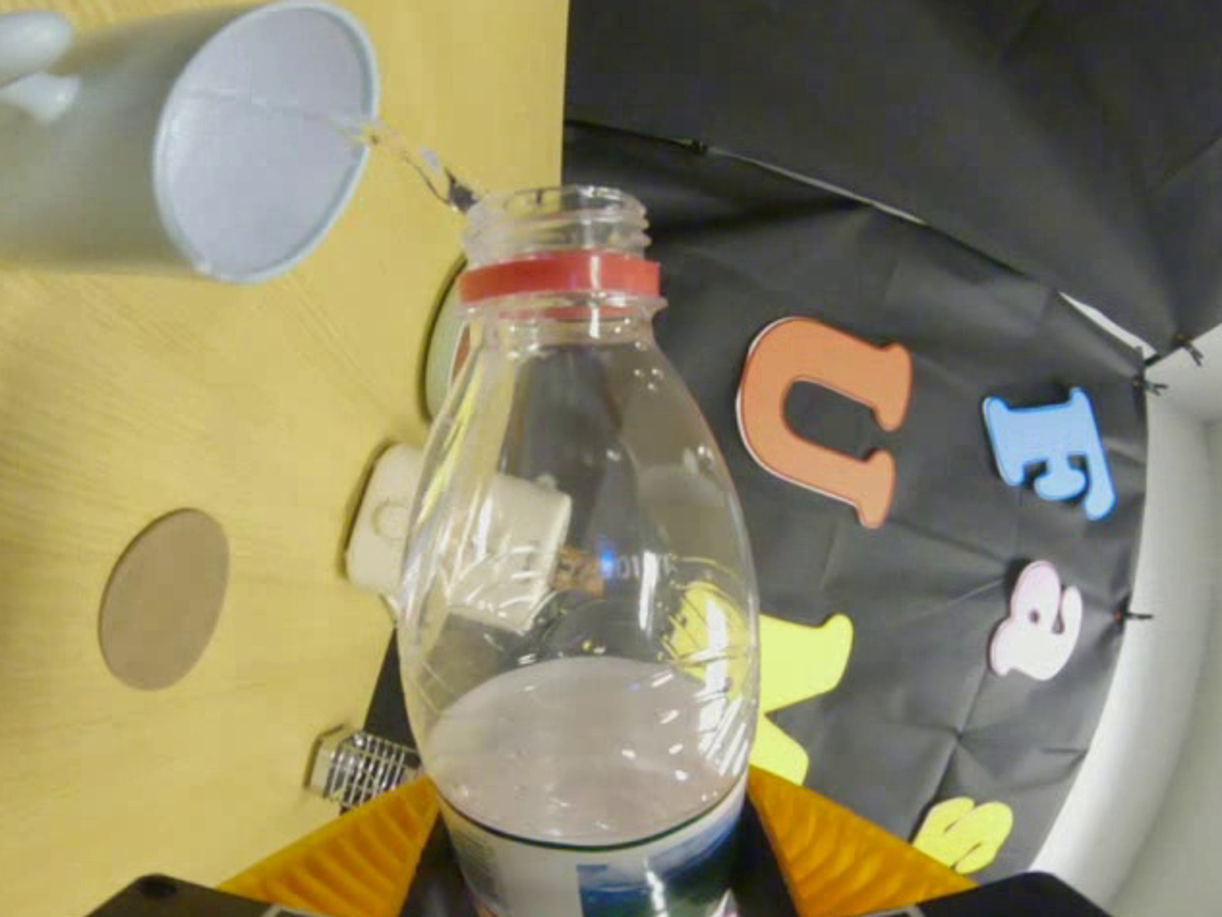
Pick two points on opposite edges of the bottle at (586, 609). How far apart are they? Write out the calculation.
Actual size ≈ 5.7 cm
Opposite edges: (399, 609), (755, 609)
Size in pixels = 755 − 399 = 356 px
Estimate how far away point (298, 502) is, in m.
0.40
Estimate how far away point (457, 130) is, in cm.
43.8
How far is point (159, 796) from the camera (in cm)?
27.1
